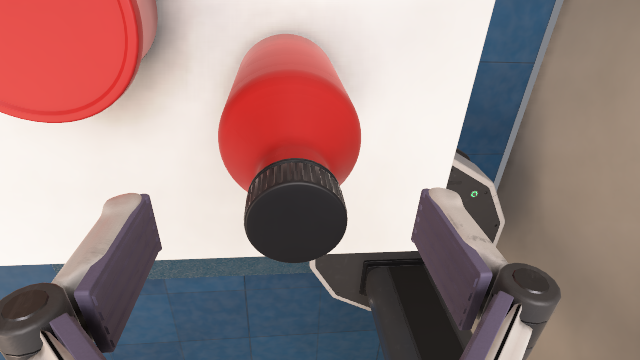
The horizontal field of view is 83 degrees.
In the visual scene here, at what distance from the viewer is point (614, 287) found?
842mm

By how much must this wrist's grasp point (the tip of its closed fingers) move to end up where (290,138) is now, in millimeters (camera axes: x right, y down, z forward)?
(-2, -32, 19)

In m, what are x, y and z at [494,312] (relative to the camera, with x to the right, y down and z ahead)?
(0.042, 0.032, 0.086)

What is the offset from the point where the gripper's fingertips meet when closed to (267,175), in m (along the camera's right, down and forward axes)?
(-0.008, -0.015, -0.006)

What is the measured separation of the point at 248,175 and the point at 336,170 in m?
0.041

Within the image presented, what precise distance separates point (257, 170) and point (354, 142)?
0.053m

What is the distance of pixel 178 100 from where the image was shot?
282 millimetres

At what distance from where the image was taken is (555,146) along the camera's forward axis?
101.7cm

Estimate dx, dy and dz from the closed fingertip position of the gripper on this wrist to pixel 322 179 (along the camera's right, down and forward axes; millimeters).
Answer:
(12, -14, -7)

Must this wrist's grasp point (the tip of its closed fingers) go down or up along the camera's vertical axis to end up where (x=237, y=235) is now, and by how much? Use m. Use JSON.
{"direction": "down", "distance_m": 0.041}

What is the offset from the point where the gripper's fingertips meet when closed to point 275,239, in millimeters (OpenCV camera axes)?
(-5, 8, -2)

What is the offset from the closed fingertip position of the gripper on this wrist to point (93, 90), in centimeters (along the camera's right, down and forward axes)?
(-11.6, -6.4, 6.7)

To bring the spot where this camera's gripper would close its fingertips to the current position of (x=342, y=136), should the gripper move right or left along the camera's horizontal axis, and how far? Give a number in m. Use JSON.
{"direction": "right", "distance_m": 0.022}

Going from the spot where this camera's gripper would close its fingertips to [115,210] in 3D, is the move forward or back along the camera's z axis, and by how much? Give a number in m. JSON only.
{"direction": "back", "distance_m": 0.023}

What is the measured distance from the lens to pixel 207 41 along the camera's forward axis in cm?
26.2

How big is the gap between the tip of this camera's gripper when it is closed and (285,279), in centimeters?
135.1

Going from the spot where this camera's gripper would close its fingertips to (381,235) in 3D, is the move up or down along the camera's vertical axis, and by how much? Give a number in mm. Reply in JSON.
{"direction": "down", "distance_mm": 44}

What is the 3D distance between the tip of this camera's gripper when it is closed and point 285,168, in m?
0.019

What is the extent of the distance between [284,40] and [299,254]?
0.514 feet

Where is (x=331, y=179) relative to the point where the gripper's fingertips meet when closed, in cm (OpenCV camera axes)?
(1.5, -1.4, 0.0)
